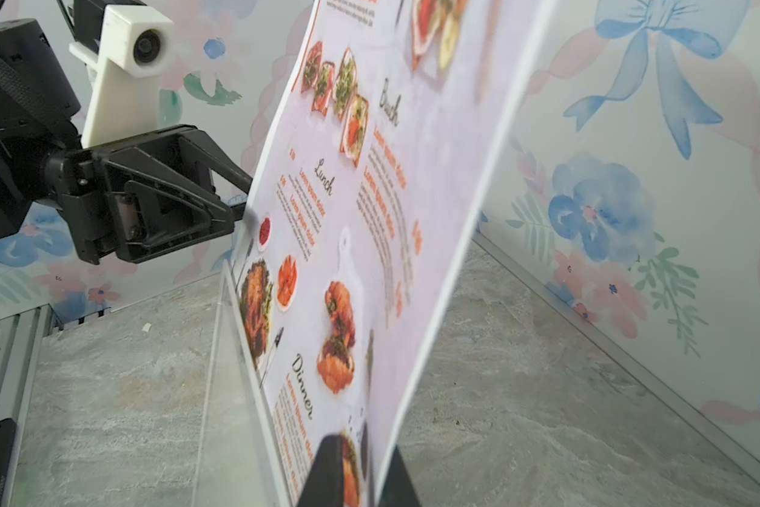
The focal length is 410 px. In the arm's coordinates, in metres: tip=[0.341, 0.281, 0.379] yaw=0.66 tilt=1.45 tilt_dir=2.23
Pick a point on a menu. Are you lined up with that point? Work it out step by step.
Menu: pixel (416, 86)
Going straight down, the gripper lands at: (372, 457)
Offset right in the image ≈ 0.013 m
Offset up in the image ≈ 0.048 m
Image right, in the arm's axes = (cos(yaw), sin(yaw)) = (cos(0.66), sin(0.66)) = (0.790, 0.613)
Image up, in the arm's axes = (-sin(yaw), cos(yaw)) = (-0.613, 0.790)
Move = offset right * image right + offset up * image up = 0.013 * (0.790, 0.613) + 0.048 * (-0.613, 0.790) = (-0.019, 0.046) m
New position = tip + move = (0.341, 0.281) + (-0.019, 0.046) = (0.322, 0.327) m
Distance to move = sqrt((-0.019)^2 + 0.046^2) = 0.050 m
Lined up (within 0.02 m)? 0.050 >= 0.02, so no
